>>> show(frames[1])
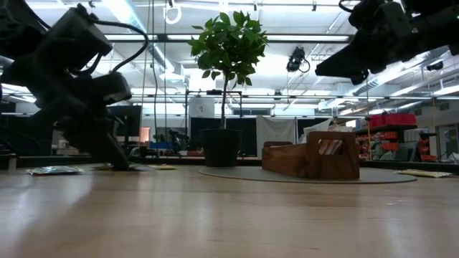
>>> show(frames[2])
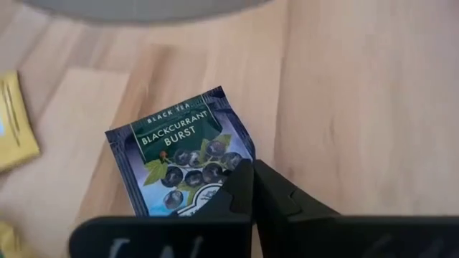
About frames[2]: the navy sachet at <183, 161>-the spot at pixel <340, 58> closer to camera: the navy sachet at <183, 161>
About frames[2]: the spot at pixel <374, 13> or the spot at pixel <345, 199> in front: the spot at pixel <345, 199>
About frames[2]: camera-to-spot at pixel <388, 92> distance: 14cm
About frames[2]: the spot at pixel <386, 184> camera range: 12cm
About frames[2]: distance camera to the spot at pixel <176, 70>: 14cm
